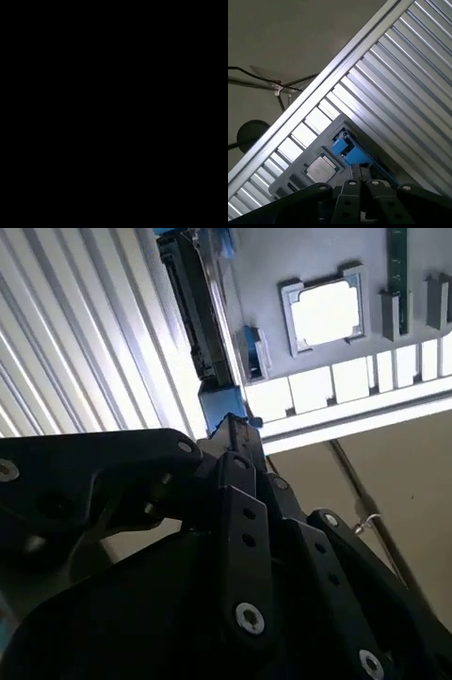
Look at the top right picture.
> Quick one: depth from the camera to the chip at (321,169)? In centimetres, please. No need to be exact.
33 centimetres.
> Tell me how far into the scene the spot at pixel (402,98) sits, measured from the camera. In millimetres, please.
347 millimetres.
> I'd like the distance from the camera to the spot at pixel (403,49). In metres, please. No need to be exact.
0.35 metres.
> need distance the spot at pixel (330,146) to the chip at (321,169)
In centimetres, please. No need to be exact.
4 centimetres.
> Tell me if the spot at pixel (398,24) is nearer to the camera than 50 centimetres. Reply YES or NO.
YES.
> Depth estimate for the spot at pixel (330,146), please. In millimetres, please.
337 millimetres.
